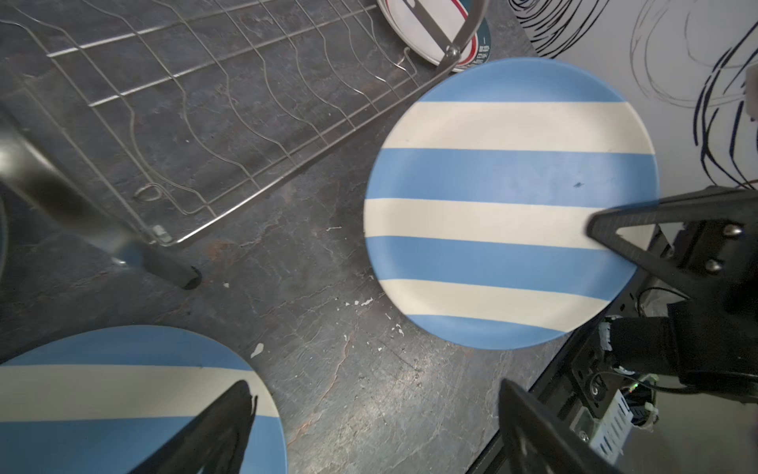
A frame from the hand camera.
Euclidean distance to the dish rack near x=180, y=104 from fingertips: 276mm.
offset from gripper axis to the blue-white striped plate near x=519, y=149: 101mm to the right, 59mm up.
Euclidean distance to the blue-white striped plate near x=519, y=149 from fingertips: 173mm.
